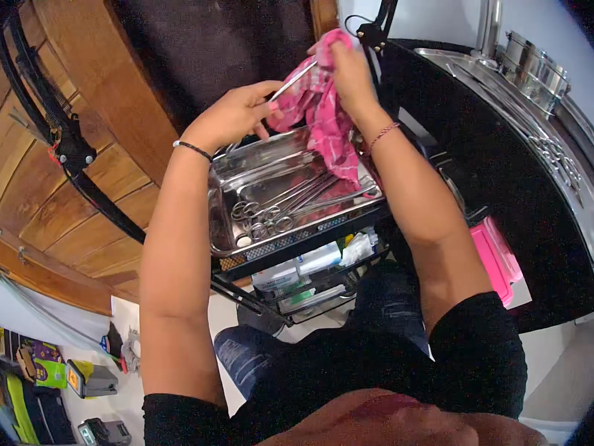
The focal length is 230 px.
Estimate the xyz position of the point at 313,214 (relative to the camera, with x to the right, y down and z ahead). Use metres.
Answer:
(0.027, -0.013, 0.372)

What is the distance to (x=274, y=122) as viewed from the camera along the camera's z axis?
1.146 feet

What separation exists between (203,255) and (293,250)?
5.00 inches

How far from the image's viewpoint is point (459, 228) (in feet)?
0.775

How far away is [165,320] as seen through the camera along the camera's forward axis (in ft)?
0.663

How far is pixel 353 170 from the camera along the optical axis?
399mm

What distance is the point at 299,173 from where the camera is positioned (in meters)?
0.476

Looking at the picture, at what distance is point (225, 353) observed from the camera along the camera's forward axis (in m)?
0.530

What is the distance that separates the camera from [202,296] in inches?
9.42

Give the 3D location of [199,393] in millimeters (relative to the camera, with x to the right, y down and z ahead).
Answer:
(-108, 193, 187)

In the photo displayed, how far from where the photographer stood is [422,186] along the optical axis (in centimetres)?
25.1

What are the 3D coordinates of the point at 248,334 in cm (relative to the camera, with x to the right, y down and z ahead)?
(-13.2, 30.3, 56.0)

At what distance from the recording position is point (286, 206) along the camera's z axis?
376 mm
